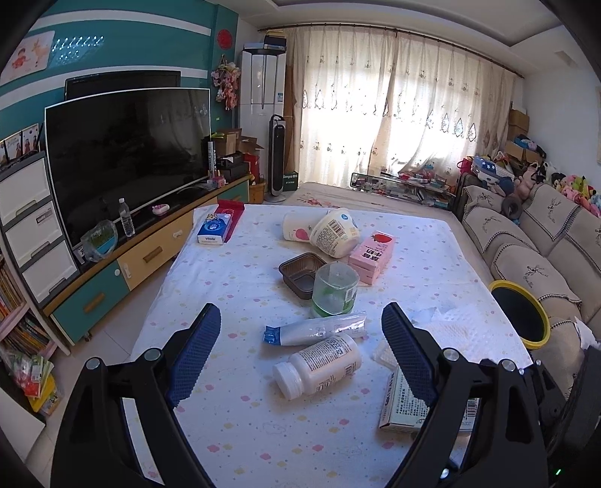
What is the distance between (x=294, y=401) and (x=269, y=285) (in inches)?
7.36

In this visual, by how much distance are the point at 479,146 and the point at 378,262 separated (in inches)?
120.41

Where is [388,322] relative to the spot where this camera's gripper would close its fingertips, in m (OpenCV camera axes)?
(0.044, 0.002, -0.028)

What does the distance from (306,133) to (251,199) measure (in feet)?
3.931

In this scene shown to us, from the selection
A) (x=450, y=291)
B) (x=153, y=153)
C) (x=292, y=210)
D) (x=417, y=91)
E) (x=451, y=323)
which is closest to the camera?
(x=451, y=323)

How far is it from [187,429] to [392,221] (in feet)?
1.869

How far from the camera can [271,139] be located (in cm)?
233.2

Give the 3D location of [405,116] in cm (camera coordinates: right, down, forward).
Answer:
(131.4, -159.1, 227.5)

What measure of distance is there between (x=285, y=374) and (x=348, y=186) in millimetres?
2805

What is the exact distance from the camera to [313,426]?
0.589ft

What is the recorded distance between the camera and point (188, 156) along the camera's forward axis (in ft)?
5.580

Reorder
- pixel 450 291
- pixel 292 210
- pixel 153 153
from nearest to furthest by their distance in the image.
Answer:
pixel 450 291, pixel 292 210, pixel 153 153

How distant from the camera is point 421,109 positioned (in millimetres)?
2144

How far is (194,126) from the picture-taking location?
164.4 cm

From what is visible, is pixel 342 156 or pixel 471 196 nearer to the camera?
pixel 471 196

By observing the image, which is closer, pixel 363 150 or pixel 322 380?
pixel 322 380

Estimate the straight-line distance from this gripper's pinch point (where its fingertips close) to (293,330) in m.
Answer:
0.140

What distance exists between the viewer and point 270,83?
6.990 ft

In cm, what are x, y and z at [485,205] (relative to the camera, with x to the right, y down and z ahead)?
(177.8, -39.4, 162.9)

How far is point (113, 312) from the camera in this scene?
105.9 cm

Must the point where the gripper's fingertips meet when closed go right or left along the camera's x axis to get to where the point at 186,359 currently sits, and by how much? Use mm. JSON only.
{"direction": "left", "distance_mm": 42}

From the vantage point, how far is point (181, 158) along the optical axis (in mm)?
1647

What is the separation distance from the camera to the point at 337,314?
0.906ft

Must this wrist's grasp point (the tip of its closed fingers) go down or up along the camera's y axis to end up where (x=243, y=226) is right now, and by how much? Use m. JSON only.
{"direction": "up", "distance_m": 0.081}

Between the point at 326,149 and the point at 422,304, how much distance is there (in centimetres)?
280.9

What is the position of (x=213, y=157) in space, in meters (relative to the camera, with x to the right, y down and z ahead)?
(-0.761, -0.803, 1.862)

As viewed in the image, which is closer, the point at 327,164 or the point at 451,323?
the point at 451,323
